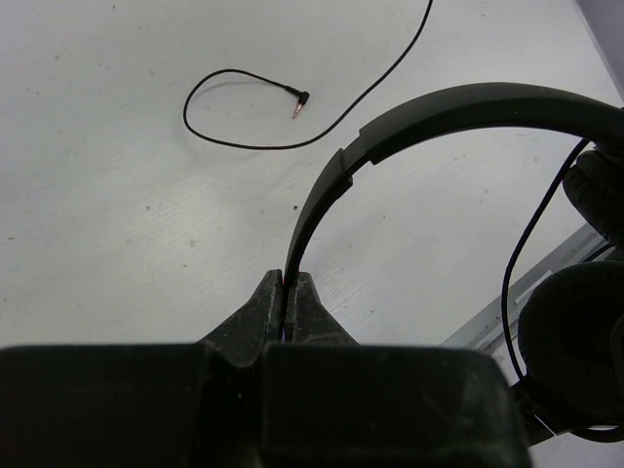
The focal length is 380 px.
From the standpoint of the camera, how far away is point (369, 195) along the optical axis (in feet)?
1.256

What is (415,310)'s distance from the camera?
0.381 meters

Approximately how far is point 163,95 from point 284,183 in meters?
0.128

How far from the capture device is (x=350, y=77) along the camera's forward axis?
397 millimetres

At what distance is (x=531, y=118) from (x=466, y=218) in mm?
350

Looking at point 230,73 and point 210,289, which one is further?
point 230,73

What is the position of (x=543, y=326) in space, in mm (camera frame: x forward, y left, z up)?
(171, -108, -40)

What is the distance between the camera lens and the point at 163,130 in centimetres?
32.1

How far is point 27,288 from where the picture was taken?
0.887 ft

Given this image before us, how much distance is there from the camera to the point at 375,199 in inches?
15.16

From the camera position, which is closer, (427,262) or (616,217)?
(616,217)

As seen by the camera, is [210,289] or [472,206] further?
[472,206]

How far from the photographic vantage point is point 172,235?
311 mm

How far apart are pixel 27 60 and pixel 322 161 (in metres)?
0.252

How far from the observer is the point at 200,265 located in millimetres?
315

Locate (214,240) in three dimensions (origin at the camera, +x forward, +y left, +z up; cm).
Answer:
(32.2, 7.6, -0.2)

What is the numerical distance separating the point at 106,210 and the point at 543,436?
310 mm
